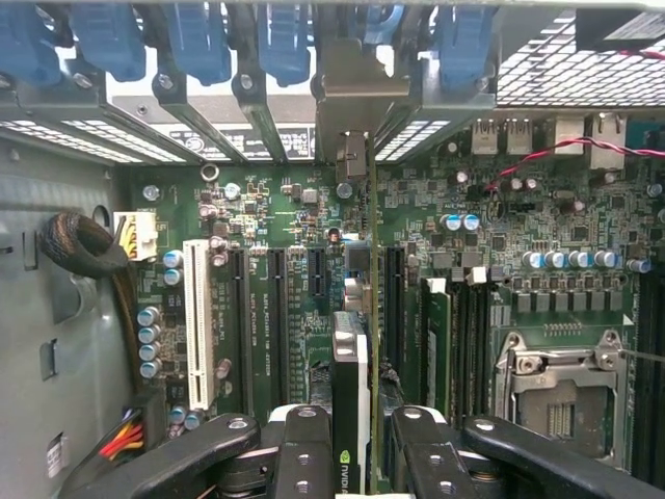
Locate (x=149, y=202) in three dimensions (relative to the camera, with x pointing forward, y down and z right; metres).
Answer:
(0.211, -0.027, -0.094)

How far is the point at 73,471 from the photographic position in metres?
0.164

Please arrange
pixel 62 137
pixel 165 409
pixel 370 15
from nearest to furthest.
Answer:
pixel 370 15 → pixel 62 137 → pixel 165 409

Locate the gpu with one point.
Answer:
[352, 375]

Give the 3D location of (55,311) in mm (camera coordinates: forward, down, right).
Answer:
(160, 23, -109)

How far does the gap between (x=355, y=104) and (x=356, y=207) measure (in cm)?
10.7

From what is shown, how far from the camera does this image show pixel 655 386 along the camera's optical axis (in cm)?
23.0

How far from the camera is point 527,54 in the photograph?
0.123 m

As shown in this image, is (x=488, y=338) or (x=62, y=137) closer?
(x=62, y=137)

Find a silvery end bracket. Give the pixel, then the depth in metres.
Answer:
[353,115], 0.119 metres

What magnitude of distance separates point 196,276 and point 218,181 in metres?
0.050

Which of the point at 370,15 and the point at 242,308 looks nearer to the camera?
the point at 370,15

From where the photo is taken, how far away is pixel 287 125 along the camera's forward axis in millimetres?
134

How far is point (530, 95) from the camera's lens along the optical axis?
0.165 meters

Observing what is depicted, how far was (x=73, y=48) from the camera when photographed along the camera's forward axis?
3.94 inches

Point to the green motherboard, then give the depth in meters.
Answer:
(261, 208), 0.214 meters

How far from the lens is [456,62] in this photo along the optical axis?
96mm

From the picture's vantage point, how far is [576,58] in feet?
0.412

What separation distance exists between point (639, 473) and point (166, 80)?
1.002 feet

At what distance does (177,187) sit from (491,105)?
16.0cm
